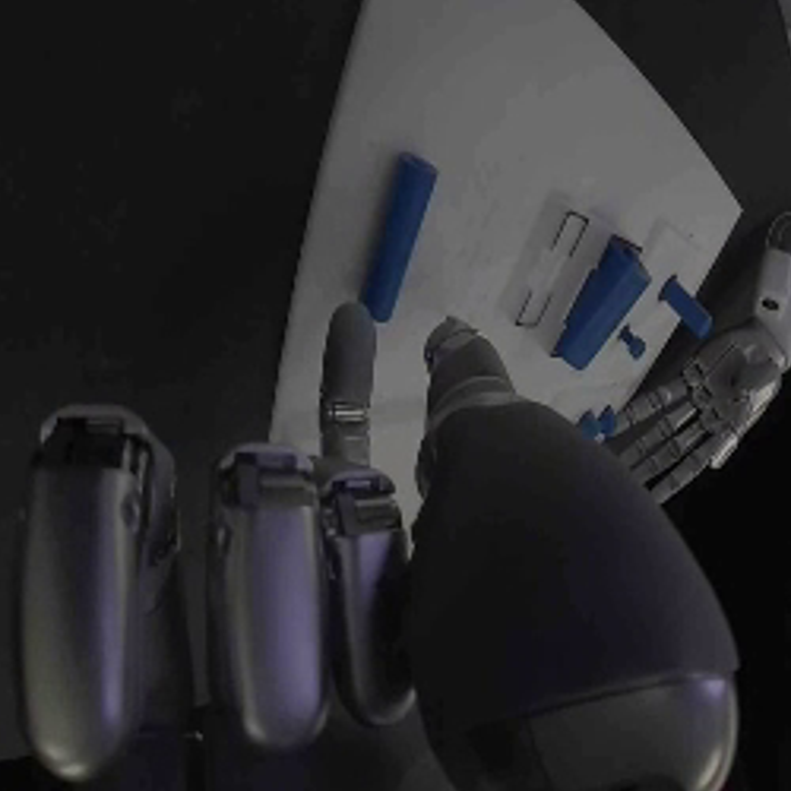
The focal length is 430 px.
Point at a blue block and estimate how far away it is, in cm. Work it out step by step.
Position in the image: (618, 280)
Endpoints: (569, 365), (635, 250)
Span in pixels = sqrt((635 - 569)^2 + (365 - 250)^2) = 133 px
True span ≈ 6.7 cm
Depth = focal length * true span / span in pixels = 430 * 6.7 / 133 = 21.7 cm
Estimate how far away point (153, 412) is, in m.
0.151
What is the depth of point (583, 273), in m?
0.243
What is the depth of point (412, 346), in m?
0.204
